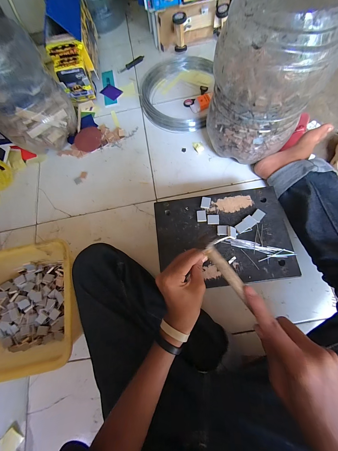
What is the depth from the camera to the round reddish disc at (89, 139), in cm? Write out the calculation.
Opposite edges: (74, 140), (101, 140)
Physical size parallel to the image plane ~ 9.9 cm
Size in the image = 101 - 74 = 27 px
Focal length ~ 190 px
Depth = focal length * physical size / size in the image = 190 * 9.9 / 27 = 69.7 cm
